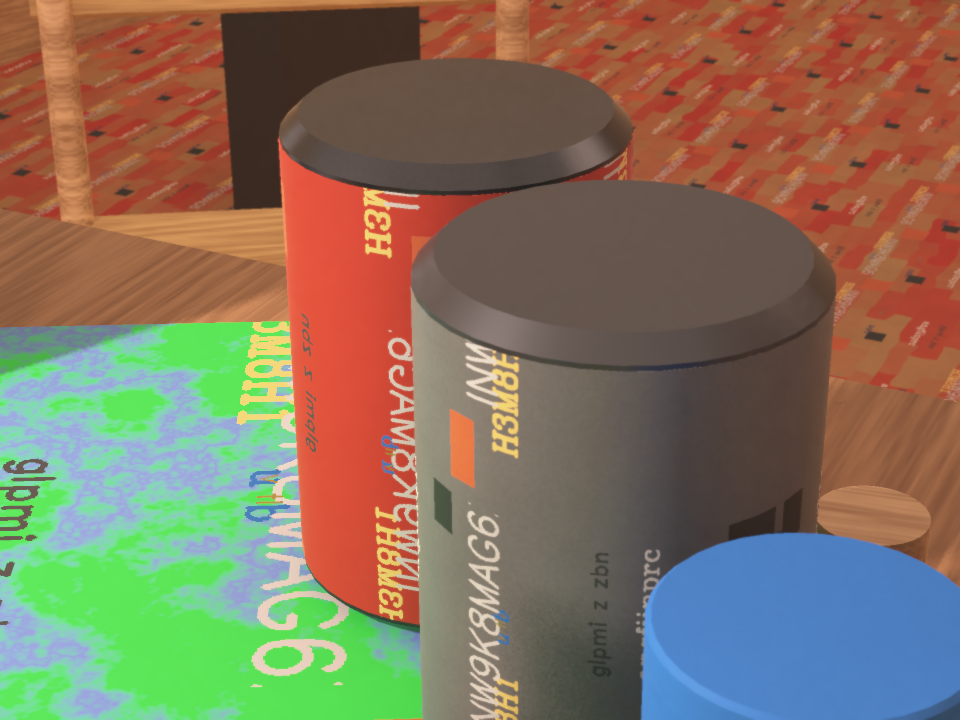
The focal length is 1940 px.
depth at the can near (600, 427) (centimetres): 31.1
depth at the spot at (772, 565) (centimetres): 28.8
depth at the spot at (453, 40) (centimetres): 366.4
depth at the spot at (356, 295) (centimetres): 38.9
